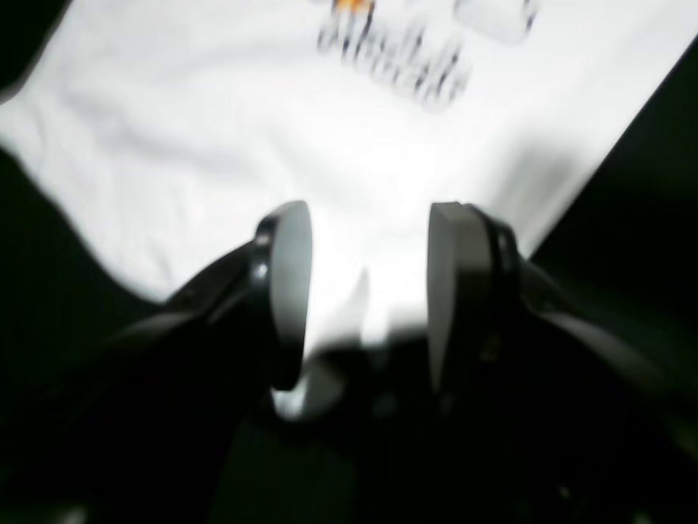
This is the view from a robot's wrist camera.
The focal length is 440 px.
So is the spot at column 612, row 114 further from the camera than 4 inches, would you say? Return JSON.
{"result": true}
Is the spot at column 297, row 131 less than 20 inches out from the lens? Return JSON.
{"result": true}
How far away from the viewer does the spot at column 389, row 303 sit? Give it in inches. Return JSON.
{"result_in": 8.8}
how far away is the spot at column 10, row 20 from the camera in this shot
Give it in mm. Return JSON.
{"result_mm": 428}
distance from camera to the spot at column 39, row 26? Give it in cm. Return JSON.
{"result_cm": 40.4}
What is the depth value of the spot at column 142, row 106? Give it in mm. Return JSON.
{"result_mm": 328}
